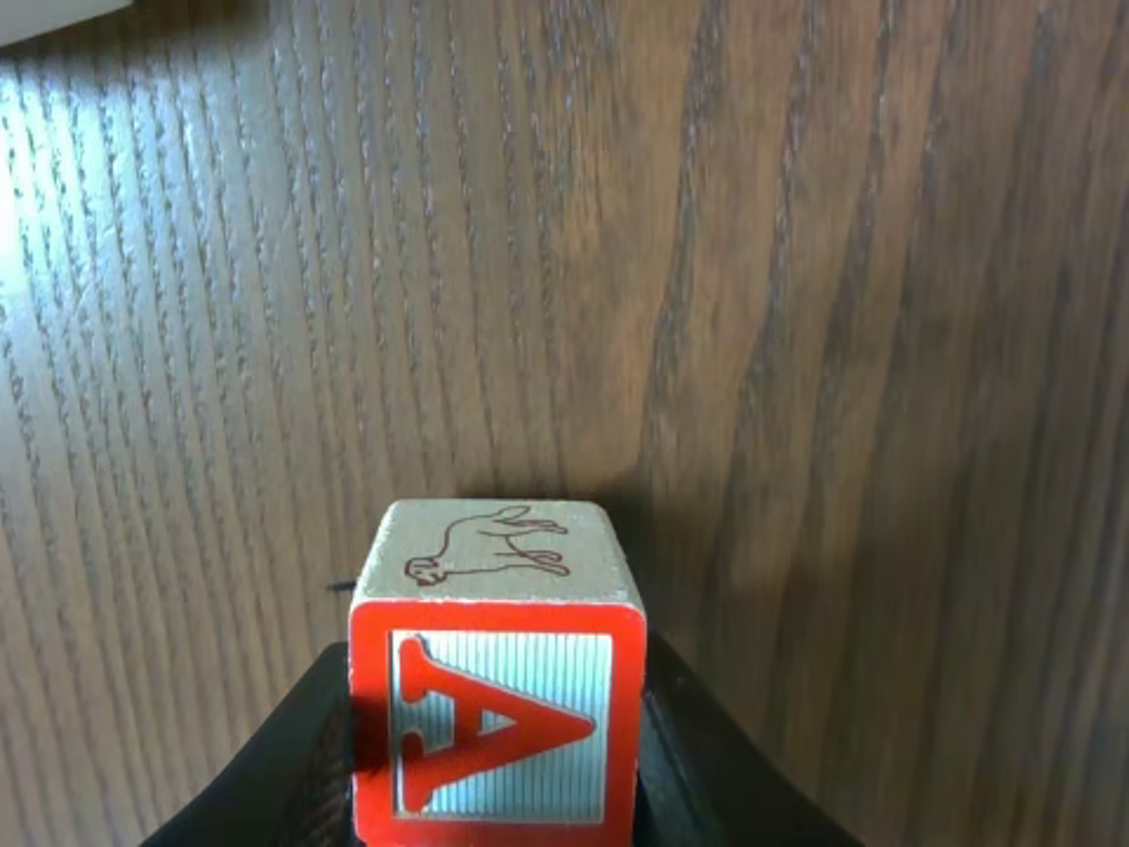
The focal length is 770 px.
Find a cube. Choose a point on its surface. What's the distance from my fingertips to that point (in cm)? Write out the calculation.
Where the fingertips would meet: pixel (480, 700), depth ≈ 9.5 cm
Cube: pixel (497, 615), depth ≈ 7.3 cm
Ahead = object depth - fingertip depth = 7.3 - 9.5 = -2.2 cm
Right of the fingertips ≈ 0.2 cm
Down from the fingertips ≈ -1.6 cm
Distance = √(ahead² + right² + down²) = √((-2.2)² + 0.2² + (-1.6)²) = 2.7 cm
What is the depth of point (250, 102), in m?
0.10
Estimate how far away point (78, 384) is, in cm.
11.3
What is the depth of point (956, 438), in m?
0.12
